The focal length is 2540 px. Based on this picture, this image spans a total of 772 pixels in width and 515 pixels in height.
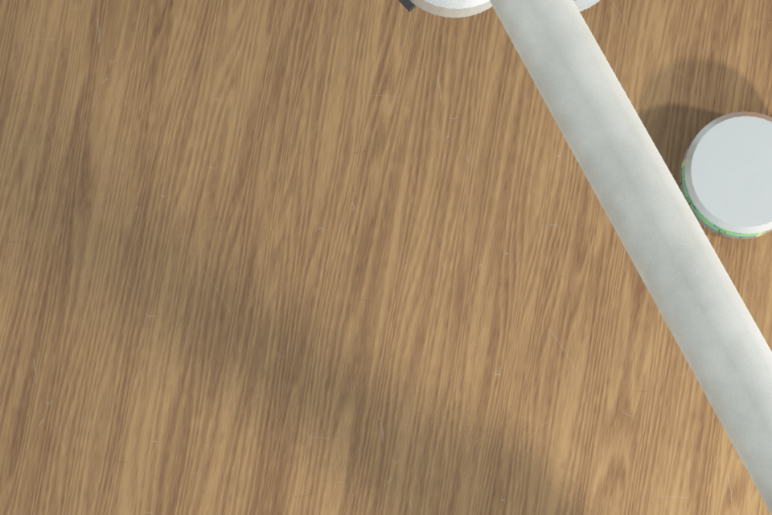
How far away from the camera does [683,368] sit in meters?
1.761

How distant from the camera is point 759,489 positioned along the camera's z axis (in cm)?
126.5

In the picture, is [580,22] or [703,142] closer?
[580,22]

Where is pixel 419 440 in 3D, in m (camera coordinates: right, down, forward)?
(0.023, 0.126, 1.754)

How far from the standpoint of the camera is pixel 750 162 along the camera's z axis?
1.744 meters

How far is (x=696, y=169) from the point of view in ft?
5.719

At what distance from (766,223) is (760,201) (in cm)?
1.6

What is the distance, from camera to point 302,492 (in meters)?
1.749

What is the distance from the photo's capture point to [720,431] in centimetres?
175.5

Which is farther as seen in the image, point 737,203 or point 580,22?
point 737,203

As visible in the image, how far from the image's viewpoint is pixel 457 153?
1780 millimetres

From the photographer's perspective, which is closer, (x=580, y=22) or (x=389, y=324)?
(x=580, y=22)

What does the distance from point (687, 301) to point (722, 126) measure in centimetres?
47.7

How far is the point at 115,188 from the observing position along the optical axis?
1.776m

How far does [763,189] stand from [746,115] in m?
0.053

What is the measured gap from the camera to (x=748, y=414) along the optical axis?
1.264 m

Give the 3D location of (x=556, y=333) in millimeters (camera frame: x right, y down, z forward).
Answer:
(118, 53, 1763)

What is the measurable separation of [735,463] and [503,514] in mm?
164

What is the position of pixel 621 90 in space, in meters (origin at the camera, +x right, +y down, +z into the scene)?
(0.125, -0.088, 1.348)

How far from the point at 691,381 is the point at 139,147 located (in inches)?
16.44

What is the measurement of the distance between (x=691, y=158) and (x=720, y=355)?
0.484 meters
